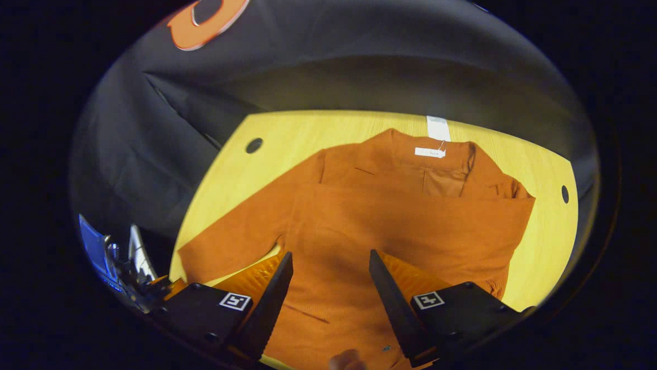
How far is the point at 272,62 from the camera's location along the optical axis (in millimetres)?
254

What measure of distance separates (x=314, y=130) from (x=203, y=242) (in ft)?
1.330

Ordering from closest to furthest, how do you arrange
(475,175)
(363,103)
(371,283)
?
(371,283) → (475,175) → (363,103)

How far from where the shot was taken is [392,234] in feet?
0.738

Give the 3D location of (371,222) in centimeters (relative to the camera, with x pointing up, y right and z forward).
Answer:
(-6.1, 6.0, 24.1)

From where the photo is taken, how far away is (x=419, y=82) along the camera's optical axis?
23.2 cm

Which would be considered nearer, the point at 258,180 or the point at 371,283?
the point at 371,283

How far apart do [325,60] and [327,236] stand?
32.9cm

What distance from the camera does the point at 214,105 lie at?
46.3 centimetres

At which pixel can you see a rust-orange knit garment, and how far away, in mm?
(397, 224), 231 mm

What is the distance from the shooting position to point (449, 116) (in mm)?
296

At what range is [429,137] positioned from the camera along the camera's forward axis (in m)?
0.303

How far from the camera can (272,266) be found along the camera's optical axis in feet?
0.377

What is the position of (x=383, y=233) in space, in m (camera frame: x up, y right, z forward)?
(-0.076, 0.076, 0.229)

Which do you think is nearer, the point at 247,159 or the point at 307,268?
the point at 307,268

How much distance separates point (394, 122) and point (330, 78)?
0.175 metres

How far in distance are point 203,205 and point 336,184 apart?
362mm

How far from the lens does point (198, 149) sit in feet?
2.009
